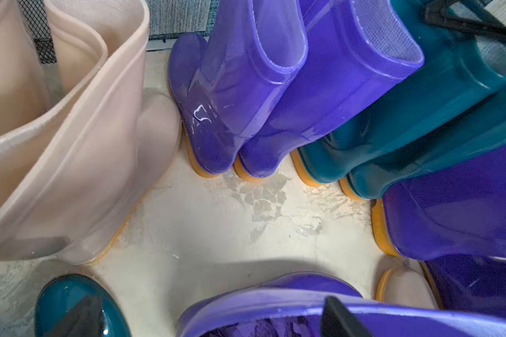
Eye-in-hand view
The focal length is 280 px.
Report the distance the short beige-pink rain boot at (44,193) lies ahead of the fingertips along the gripper's heading.
Answer:
Roughly 46 mm
Report the distance the tall purple rain boot at (231,75) lies ahead of the fingertips along the gripper's heading.
Answer:
Roughly 174 mm
Please give the horizontal and the vertical move that line up the jaws with the tall purple rain boot at (231,75).
Answer:
14 mm right; 36 mm up
